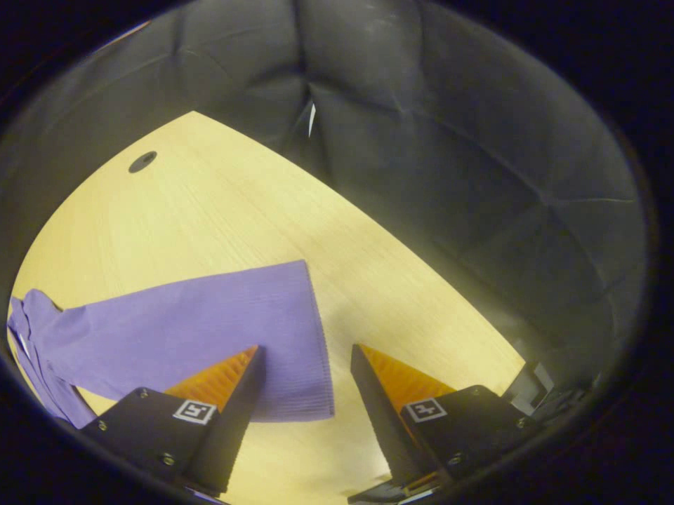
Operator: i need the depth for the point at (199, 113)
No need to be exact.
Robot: 309 mm.
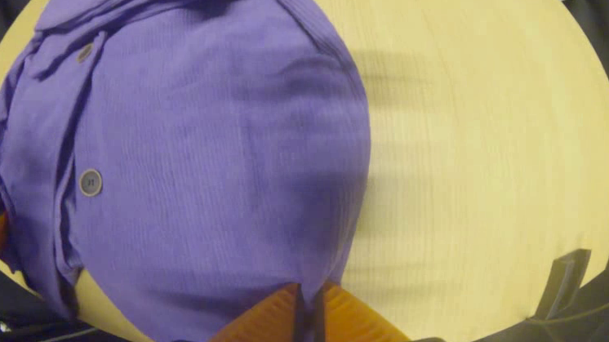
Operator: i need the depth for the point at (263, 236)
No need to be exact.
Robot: 135 mm.
